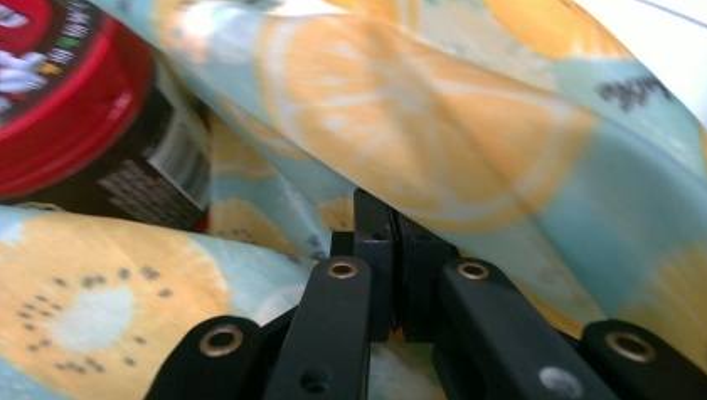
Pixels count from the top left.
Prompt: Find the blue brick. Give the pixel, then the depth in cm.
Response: No blue brick in this image.

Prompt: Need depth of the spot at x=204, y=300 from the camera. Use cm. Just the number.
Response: 7.7

